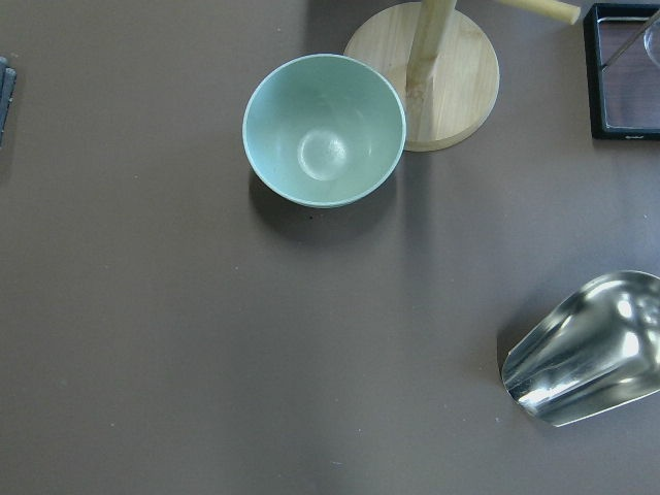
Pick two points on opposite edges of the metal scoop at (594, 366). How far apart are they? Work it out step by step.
Real size ~ 9.2 cm
Edges: (569, 297), (610, 409)
Apparent size = sqrt((610 - 569)**2 + (409 - 297)**2) = 119 px
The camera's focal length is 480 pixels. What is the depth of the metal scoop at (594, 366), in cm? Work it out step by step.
Depth = focal length * real size / apparent size = 480 * 9.2 / 119 = 37.1 cm
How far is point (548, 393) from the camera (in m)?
0.388
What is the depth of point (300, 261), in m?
0.429
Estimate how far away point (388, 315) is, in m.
0.418
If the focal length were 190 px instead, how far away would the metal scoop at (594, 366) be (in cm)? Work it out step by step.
Depth = focal length * real size / apparent size = 190 * 9.2 / 119 = 14.7 cm
